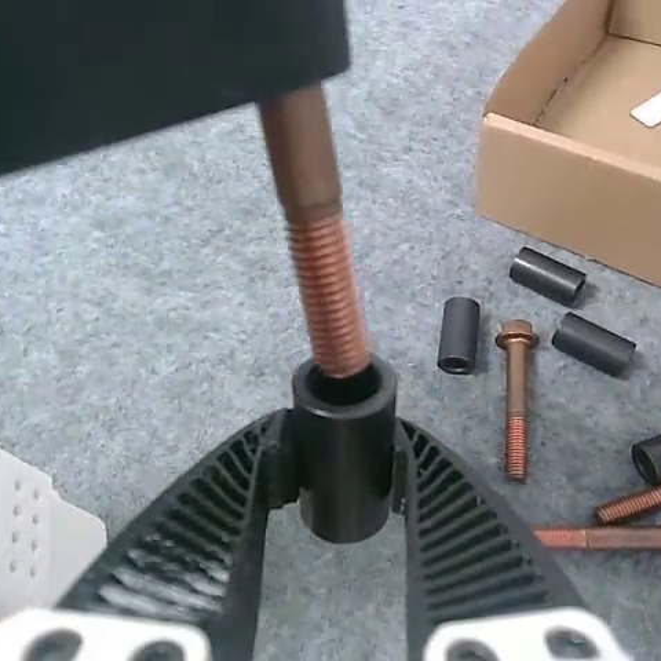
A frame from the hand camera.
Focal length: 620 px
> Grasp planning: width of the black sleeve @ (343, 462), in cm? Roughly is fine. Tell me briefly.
The breadth of the black sleeve @ (343, 462) is about 2 cm.
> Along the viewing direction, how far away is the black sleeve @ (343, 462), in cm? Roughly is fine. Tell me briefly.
From the lens, the black sleeve @ (343, 462) is about 12 cm away.
